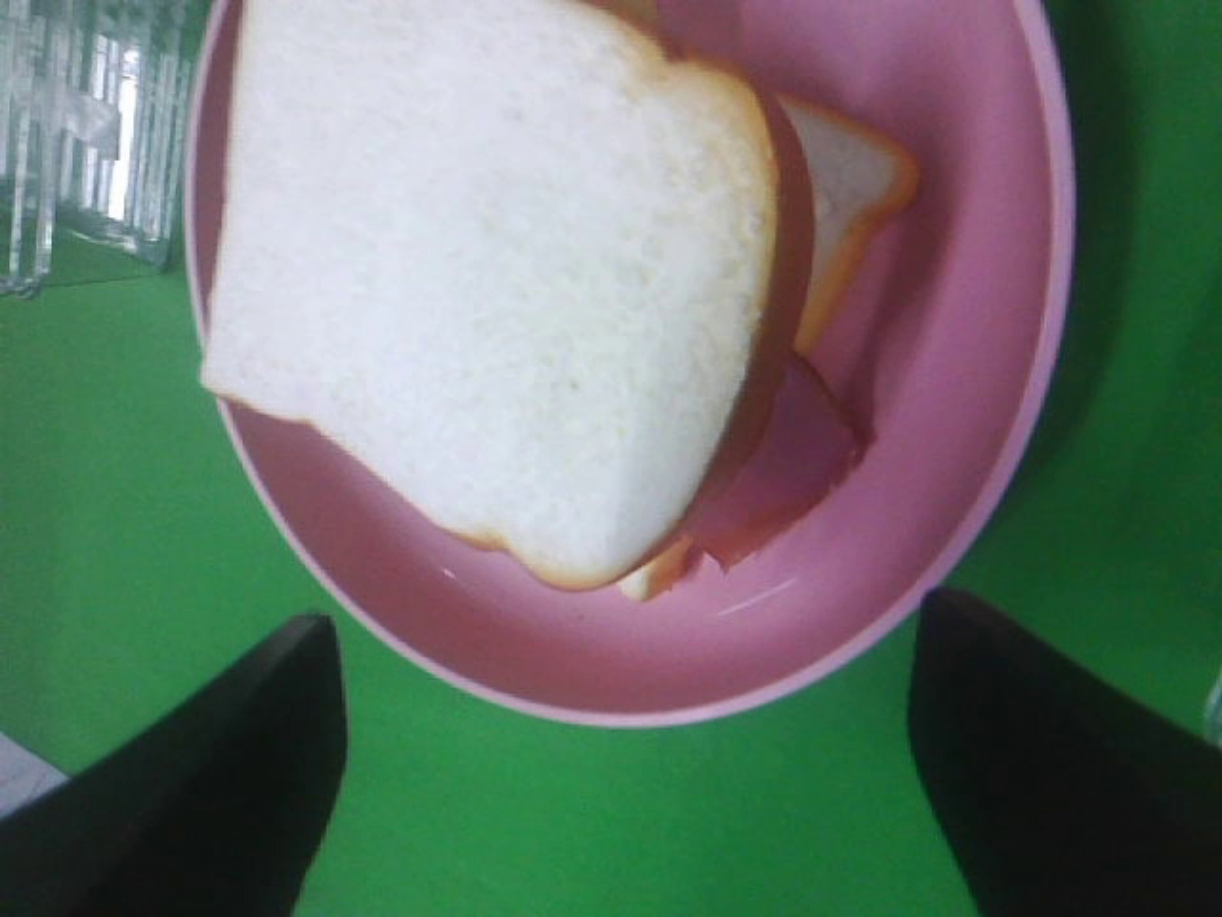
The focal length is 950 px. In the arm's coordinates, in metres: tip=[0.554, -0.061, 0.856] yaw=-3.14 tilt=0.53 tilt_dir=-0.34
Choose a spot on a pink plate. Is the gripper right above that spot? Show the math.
Pink plate: at (940, 352)
Spot straight below the gripper: (829, 491)
Gap right in the image: about 0.021 m
Gap up in the image: about 0.032 m
Image right, in the arm's axes = (cos(yaw), sin(yaw)) = (cos(-3.14), sin(-3.14)) = (-1.000, -0.002)
Image up, in the arm's axes = (-sin(yaw), cos(yaw)) = (0.002, -1.000)
Move = gap right * image right + gap up * image up = 0.021 * (-1.000, -0.002) + 0.032 * (0.002, -1.000) = (-0.021, -0.032) m
New position = tip + move = (0.554, -0.061) + (-0.021, -0.032) = (0.533, -0.093) m
Distance to move = sqrt((-0.021)^2 + (-0.032)^2) = 0.038 m
Lined up (within 0.02 m)? 0.038 >= 0.02, so no
